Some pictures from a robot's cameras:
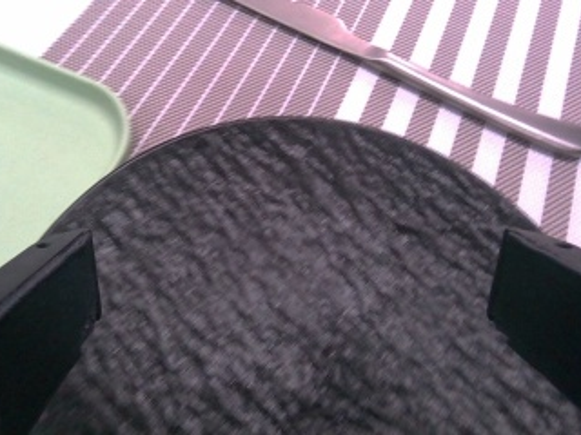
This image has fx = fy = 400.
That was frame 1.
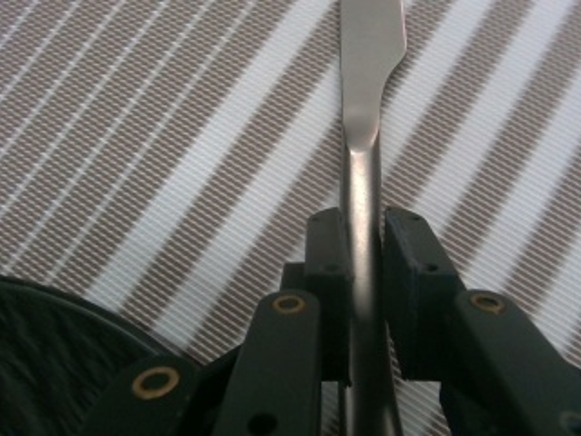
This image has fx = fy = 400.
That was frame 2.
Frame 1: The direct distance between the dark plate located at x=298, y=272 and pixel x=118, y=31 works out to 166 mm.
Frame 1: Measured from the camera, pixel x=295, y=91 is 200 mm away.
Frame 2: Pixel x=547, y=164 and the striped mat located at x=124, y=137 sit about 130 mm from each other.
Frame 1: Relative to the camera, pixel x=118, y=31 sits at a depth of 206 mm.
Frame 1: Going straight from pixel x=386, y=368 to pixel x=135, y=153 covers 137 mm.
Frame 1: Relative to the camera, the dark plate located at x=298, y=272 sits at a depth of 146 mm.
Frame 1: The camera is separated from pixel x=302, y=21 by 219 mm.
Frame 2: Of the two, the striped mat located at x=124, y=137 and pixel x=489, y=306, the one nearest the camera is pixel x=489, y=306.
